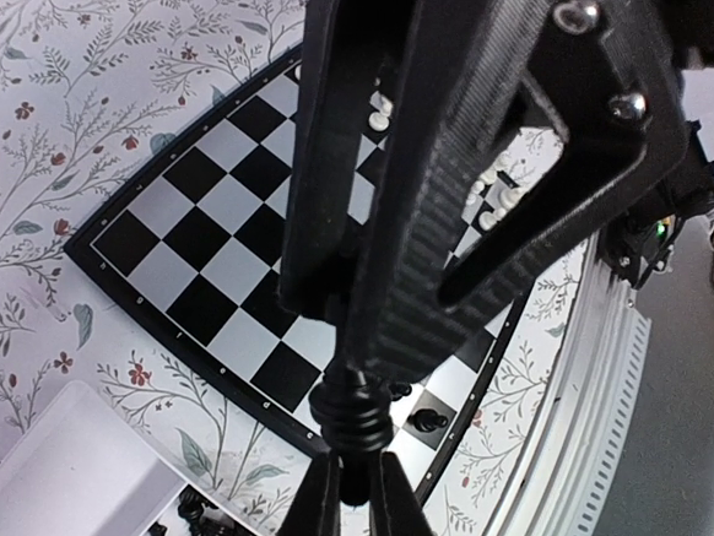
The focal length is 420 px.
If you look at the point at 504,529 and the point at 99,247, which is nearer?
the point at 99,247

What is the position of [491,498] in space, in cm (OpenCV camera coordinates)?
(10.2, 17.6, 27.6)

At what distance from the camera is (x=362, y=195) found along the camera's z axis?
0.29m

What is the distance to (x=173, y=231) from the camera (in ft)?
0.78

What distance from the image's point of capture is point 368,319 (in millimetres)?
62

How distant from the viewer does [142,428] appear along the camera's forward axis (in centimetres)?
21.4

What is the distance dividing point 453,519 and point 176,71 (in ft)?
1.31

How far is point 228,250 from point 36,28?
0.28 meters

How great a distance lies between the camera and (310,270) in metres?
0.09

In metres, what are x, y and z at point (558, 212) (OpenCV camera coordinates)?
(0.035, -0.009, 0.066)

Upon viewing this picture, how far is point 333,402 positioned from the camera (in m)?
0.08

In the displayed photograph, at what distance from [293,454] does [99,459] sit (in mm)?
120

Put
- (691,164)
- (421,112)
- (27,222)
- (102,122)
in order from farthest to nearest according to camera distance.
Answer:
(691,164)
(102,122)
(27,222)
(421,112)

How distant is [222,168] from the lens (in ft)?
0.85

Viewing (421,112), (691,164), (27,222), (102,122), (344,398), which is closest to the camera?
(421,112)

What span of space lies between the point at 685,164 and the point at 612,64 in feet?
1.31

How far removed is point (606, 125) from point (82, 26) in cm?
39.4

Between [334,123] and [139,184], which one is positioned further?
[139,184]

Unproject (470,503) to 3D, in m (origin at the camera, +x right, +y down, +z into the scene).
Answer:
(0.084, 0.175, 0.270)

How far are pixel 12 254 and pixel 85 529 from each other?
0.18 m

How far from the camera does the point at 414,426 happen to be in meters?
0.26

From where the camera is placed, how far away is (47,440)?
187 millimetres
